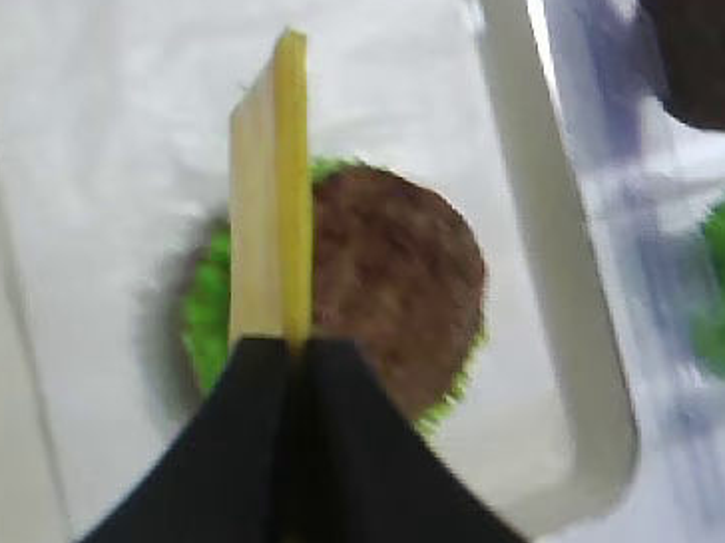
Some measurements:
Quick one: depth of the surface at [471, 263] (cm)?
35.4 centimetres.

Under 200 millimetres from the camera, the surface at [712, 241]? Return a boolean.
False

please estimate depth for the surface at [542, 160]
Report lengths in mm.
407 millimetres.

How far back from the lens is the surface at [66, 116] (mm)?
332 millimetres.

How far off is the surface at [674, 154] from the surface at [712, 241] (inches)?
1.8 inches.

